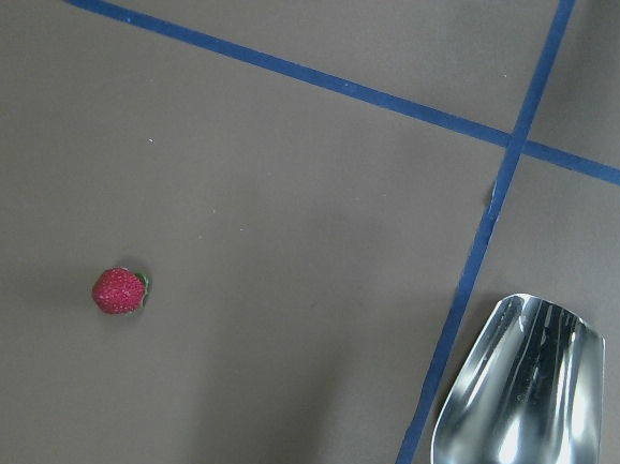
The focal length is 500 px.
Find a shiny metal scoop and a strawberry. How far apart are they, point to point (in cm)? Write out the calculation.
Shiny metal scoop: pixel (516, 439), depth ~ 31.0 cm
Strawberry: pixel (120, 289), depth ~ 32.6 cm
Gap in the image plane ~ 27.1 cm
Depth gap = 32.6 - 31.0 = 1.6 cm
Distance = sqrt(gap in the image plane**2 + depth gap**2) = sqrt(27.1**2 + 1.6**2) = 27.1 cm
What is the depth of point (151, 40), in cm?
35.3
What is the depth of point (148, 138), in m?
0.351
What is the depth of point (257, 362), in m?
0.342
